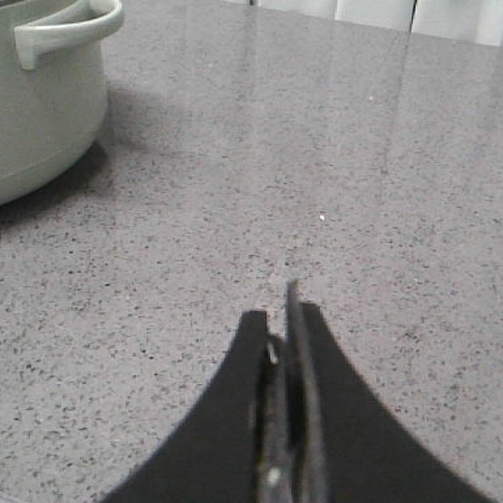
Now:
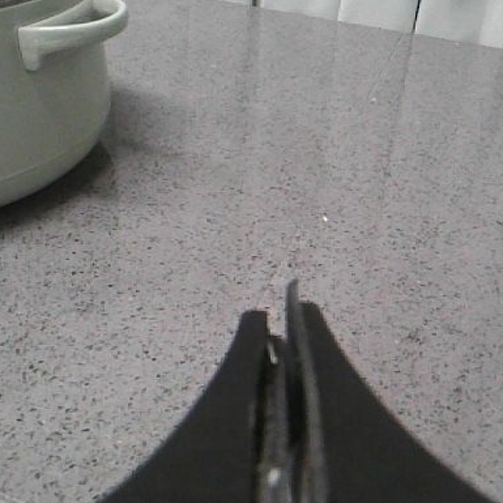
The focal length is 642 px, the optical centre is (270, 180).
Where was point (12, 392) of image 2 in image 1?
[9, 391]
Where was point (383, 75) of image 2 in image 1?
[380, 73]
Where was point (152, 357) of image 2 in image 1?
[149, 355]
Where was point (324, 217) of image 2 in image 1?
[321, 215]
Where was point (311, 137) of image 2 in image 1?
[308, 136]
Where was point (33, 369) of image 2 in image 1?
[30, 368]
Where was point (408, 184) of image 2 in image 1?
[405, 183]
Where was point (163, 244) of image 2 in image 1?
[161, 243]
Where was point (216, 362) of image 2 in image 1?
[213, 360]
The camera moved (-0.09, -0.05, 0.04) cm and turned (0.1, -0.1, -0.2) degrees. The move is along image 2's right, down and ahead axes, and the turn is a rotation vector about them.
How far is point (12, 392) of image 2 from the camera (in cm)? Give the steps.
Same point in image 1: (9, 391)
Lens distortion: small
Corrected for the turn = (9, 391) rotated by (-0.1, 0.1, 0.2) degrees = (9, 391)
Disparity in x = 9 − 12 = -3 px, too small to triangulate
Depth ≈ 29.3 cm
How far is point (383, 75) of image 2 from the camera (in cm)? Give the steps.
Same point in image 1: (380, 73)
Lens distortion: small
Corrected for the turn = (380, 73) rotated by (-0.1, 0.1, 0.2) degrees = (381, 75)
Disparity in x = 381 − 383 = -2 px, too small to triangulate
Depth ≈ 63.7 cm
